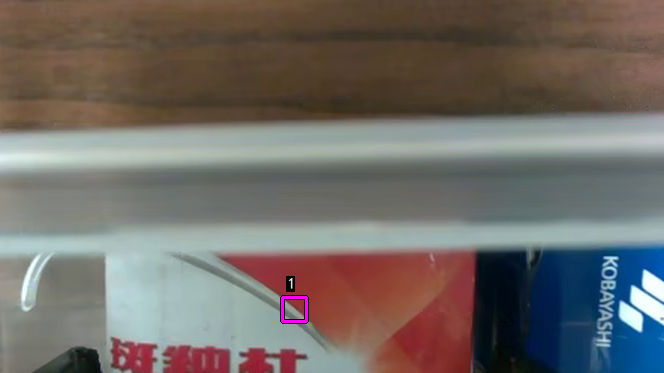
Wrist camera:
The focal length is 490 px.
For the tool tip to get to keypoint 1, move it 0.003 m right, 0.023 m up and 0.009 m back.
